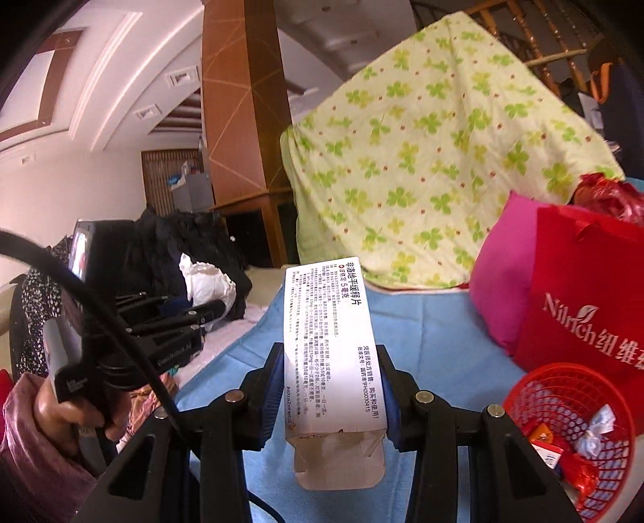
[request] The spot at <331, 270> further away than the spot at <341, 109>? True or false?
[reply] false
[request] Please report the distance between the lens and the white medicine box at <328, 338>. Give it in centimeters. No need to be exact. Answer in a sentence.
[reply] The white medicine box at <328, 338> lies at roughly 12 cm from the camera.
[request] From this vantage point, how far off is the spot at <418, 332> (centimeters)? No need to be exact. Answer in a sentence.
[reply] The depth of the spot at <418, 332> is 60 cm.
[request] Looking at this photo, is the spot at <131, 374> or the spot at <434, 201> farther from where the picture was taken? Answer in a sentence.
[reply] Looking at the spot at <131, 374> and the spot at <434, 201>, the one further back is the spot at <434, 201>.
[request] What depth does the camera see the spot at <415, 246> at (centimeters)? No need to be exact. Answer in a sentence.
[reply] The camera sees the spot at <415, 246> at a depth of 98 cm.
[request] What's the distance to the spot at <263, 79> from the camera position (centimeters)? No need to be exact. Answer in a sentence.
[reply] The range from the camera to the spot at <263, 79> is 96 cm.
